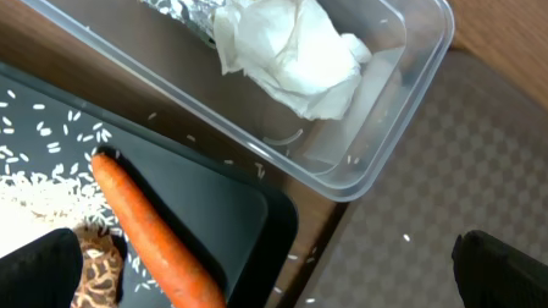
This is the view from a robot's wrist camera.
Tell me how much farther the gripper must advance to line up with the black tray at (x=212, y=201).
A: 0.298 metres B: 0.081 metres C: 0.043 metres D: 0.156 metres
Answer: D
Looking down from my wrist, is the carrot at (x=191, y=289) off to my left?
A: No B: Yes
Answer: B
Which direction, left or right, aligns the end effector with the black tray?
A: right B: left
Answer: B
how far in front of the tool tip is the carrot, along the approach
A: 0.106 metres B: 0.197 metres C: 0.057 metres
Answer: A
